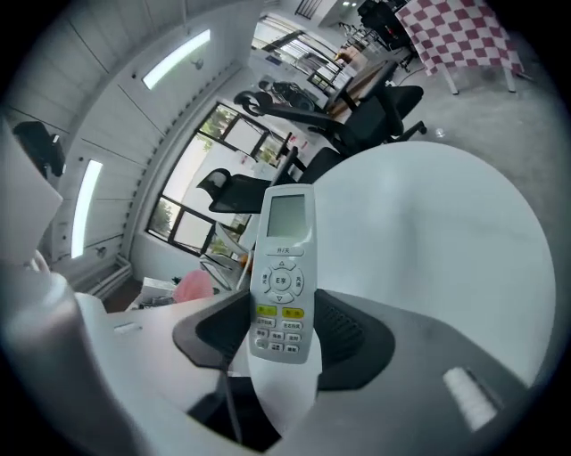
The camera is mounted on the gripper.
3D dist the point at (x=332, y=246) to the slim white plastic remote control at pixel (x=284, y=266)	12.7 centimetres.
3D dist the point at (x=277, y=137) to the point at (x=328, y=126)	304.2 centimetres.
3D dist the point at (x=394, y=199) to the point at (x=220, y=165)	333.8 centimetres.
